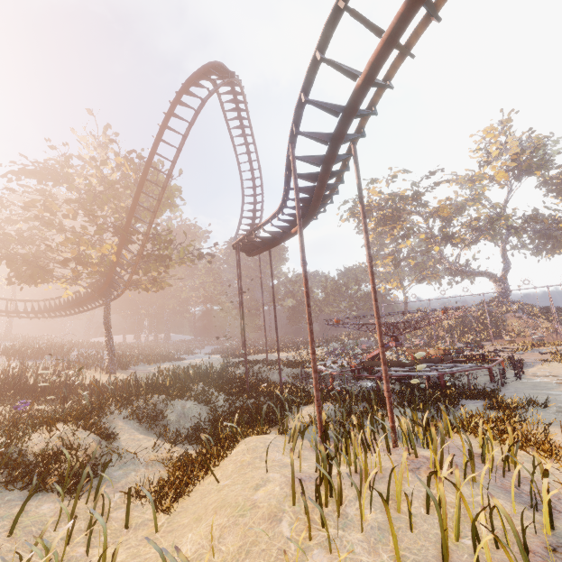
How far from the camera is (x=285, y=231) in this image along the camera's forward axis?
1524 centimetres

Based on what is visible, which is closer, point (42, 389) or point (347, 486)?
point (347, 486)

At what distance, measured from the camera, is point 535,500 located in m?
5.21

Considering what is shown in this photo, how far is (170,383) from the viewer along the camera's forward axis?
1691 centimetres

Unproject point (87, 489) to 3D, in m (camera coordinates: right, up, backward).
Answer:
(-4.90, -5.26, -7.21)

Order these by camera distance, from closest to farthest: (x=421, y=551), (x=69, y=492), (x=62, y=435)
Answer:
(x=421, y=551) < (x=69, y=492) < (x=62, y=435)

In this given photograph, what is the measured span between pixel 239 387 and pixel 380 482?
12074 mm

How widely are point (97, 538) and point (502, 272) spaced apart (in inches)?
2284

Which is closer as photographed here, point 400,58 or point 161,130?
point 400,58

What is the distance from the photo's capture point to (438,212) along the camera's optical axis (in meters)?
45.7

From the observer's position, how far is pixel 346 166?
10814 millimetres

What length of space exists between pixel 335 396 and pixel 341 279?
64767mm

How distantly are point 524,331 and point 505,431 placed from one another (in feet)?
125

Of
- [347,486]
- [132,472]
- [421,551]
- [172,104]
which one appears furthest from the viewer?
[172,104]

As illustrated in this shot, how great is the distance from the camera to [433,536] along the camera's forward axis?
452cm

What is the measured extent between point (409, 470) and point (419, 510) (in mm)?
1283

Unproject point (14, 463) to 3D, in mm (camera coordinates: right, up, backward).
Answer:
(-6643, -4550, -7111)

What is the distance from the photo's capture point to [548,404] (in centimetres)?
1135

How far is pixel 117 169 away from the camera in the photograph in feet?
78.3

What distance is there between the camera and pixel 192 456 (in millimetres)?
9235

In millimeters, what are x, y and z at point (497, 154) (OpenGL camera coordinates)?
(37219, 21702, -50145)

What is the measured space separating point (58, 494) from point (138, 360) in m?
28.7

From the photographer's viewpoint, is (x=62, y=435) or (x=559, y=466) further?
(x=62, y=435)
